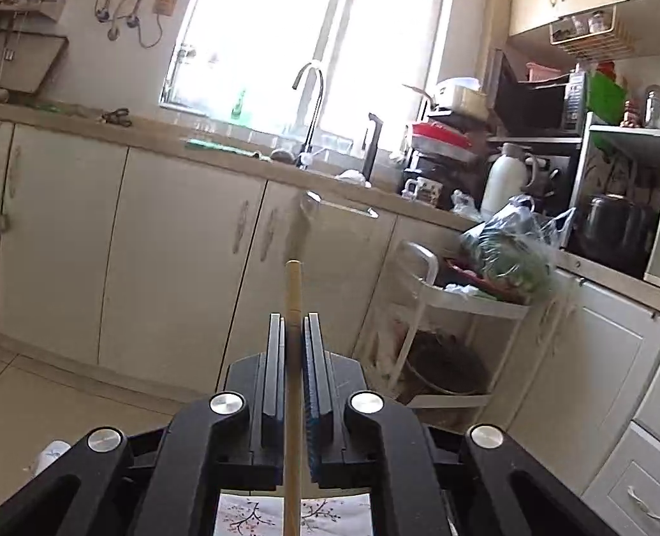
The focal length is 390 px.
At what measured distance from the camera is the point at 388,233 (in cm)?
107.5

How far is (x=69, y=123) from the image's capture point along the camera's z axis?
793 mm

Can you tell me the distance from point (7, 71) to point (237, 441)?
165.5 centimetres

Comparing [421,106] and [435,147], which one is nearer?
[435,147]

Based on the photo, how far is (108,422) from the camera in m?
0.913

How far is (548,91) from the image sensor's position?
4.141 feet

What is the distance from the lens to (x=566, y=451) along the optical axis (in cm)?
73.8

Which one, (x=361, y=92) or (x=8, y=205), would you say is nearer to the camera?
(x=8, y=205)

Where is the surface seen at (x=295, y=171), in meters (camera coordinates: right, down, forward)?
(-0.086, -0.243, 0.970)

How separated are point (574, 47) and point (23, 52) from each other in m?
2.179

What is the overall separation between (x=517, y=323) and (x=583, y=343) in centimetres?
23.0

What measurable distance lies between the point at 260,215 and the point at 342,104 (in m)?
0.811

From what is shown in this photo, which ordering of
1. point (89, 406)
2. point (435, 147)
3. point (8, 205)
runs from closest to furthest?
point (8, 205) → point (89, 406) → point (435, 147)

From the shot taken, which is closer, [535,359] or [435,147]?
[535,359]

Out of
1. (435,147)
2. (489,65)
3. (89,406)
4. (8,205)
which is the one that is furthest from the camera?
(489,65)

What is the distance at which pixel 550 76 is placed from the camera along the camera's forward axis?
128.7 cm

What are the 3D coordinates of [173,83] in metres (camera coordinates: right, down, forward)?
(-0.609, -0.720, 1.330)

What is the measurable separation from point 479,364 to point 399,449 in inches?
45.56

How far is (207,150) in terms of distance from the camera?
35.70 inches

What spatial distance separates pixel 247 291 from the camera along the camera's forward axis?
40.64 inches

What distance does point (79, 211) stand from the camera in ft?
2.847

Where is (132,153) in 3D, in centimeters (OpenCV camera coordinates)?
(-49.0, -28.2, 86.2)

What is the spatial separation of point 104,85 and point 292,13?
828 mm
